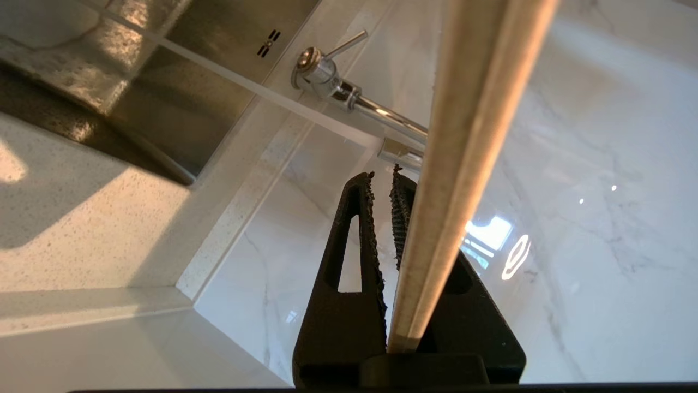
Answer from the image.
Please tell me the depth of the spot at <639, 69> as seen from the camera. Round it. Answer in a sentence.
I'd say 22 in.
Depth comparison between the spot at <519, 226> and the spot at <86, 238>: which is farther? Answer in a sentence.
My answer is the spot at <519, 226>.
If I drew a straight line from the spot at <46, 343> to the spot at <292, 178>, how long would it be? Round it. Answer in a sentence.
The distance is about 15 in.
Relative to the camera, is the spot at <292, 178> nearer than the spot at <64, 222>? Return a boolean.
false
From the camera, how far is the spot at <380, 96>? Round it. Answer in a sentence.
It's about 24 in away.
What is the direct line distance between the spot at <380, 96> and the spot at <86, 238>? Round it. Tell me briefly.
Close to 18 in.
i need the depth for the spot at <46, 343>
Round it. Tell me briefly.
About 13 in from the camera.
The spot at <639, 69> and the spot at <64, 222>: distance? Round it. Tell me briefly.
Close to 32 in.
